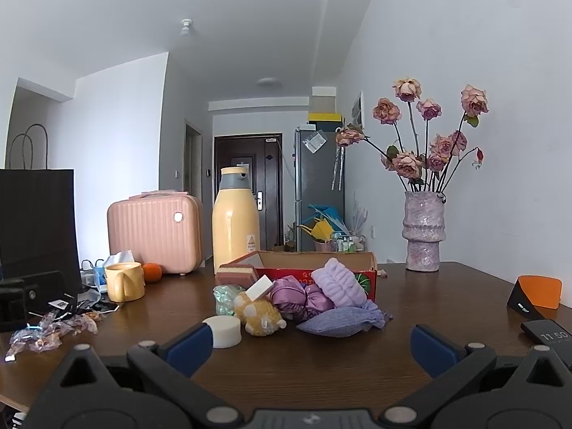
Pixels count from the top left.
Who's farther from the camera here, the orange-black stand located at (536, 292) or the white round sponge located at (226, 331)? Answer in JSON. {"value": "orange-black stand"}
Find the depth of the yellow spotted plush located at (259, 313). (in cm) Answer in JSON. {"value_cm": 44.7}
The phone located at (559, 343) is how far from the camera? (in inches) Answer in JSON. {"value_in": 13.0}
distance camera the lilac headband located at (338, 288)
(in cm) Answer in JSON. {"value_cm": 48.7}
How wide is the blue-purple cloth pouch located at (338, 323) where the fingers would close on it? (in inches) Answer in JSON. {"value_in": 1.8}
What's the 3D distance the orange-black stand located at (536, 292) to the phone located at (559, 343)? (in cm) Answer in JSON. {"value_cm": 21.6}
